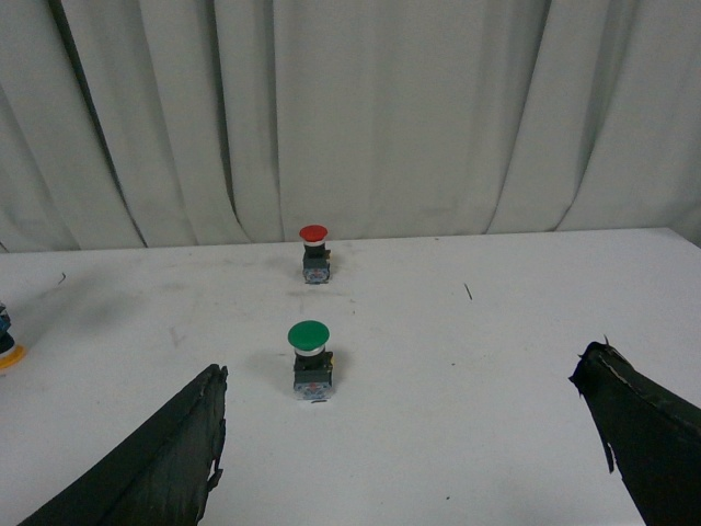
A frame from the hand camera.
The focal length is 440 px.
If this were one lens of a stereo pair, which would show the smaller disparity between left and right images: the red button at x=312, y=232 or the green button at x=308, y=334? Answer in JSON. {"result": "the red button"}
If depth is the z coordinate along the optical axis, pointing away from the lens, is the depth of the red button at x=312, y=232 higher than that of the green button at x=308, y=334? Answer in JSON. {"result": "yes"}
